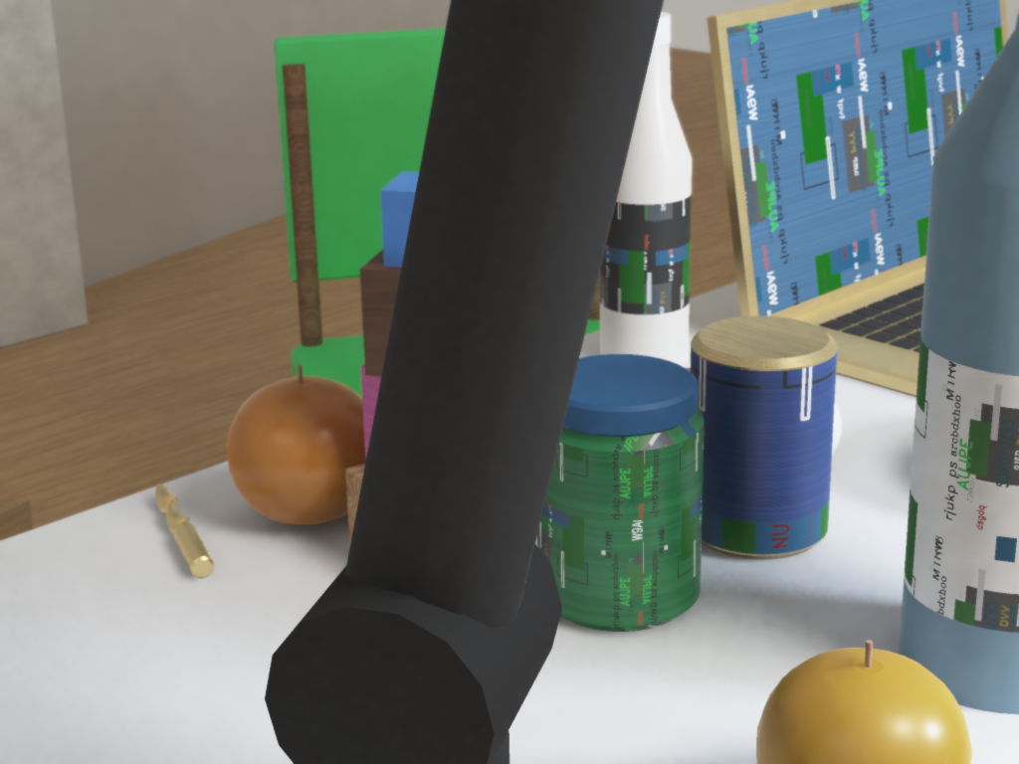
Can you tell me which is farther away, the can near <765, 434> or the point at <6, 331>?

the point at <6, 331>

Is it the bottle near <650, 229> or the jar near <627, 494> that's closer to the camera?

the jar

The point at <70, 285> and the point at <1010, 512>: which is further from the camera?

the point at <70, 285>

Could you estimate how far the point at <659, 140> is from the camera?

around 108.1cm

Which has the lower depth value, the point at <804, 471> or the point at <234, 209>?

the point at <804, 471>

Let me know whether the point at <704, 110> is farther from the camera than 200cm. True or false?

true

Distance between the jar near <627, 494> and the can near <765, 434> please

around 10.5cm

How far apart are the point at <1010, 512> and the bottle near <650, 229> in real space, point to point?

around 44.2cm

